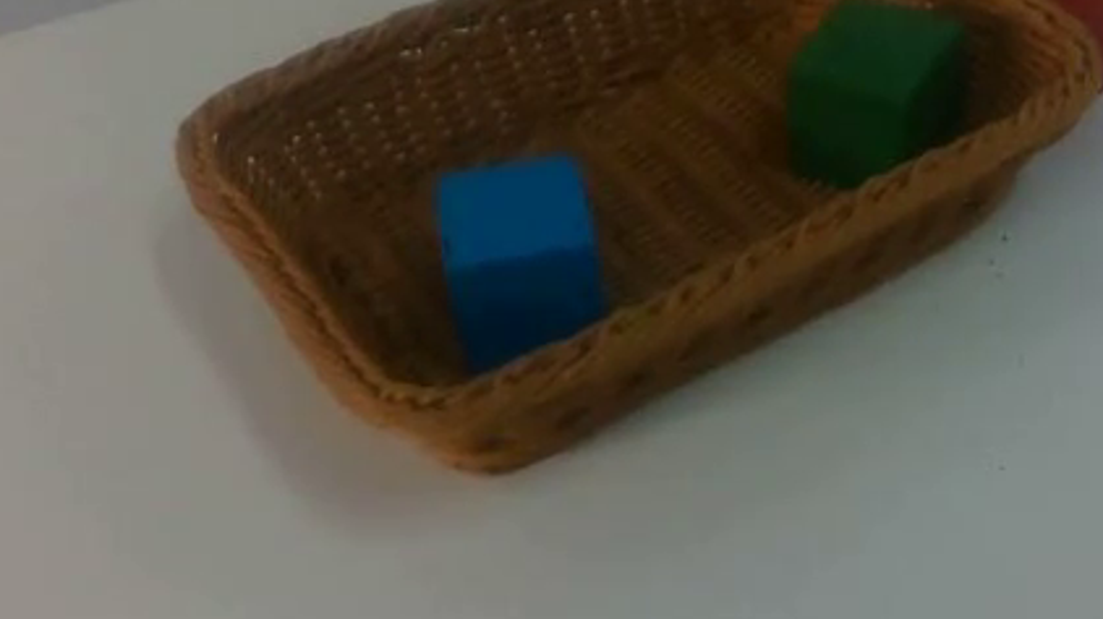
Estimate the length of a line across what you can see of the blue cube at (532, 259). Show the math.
Actual span ≈ 4.9 cm
Edges: (445, 275), (597, 248)
Apparent span = √((597 − 445)² + (275 − 248)²) = 154 px
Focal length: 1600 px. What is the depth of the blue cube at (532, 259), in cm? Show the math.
Depth = focal length × actual span ÷ apparent span = 1600 × 4.9 ÷ 154 = 50.9 cm
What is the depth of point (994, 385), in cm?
54.5
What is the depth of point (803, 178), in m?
0.61
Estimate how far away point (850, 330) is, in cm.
56.6
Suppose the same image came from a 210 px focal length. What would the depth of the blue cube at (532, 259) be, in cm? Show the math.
Depth = focal length × actual span ÷ apparent span = 210 × 4.9 ÷ 154 = 6.7 cm
